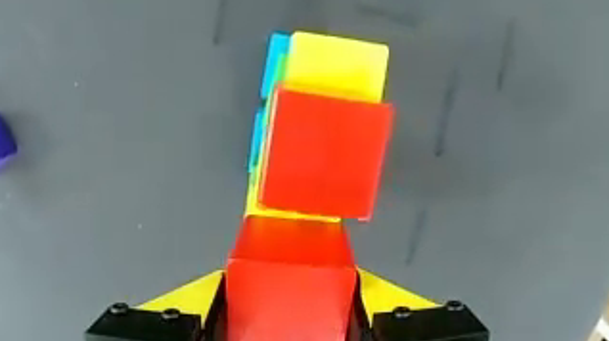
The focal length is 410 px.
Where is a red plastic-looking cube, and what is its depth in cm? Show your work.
Position in the image: (324, 140)
Endpoints: (269, 146), (382, 164)
Apparent span = √((382 − 269)² + (164 − 146)²) = 114 px
True span ≈ 2.9 cm
Depth = focal length × true span ÷ apparent span = 410 × 2.9 ÷ 114 = 10.4 cm
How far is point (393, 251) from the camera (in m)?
0.227
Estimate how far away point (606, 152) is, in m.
0.221
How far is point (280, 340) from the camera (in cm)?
10.0
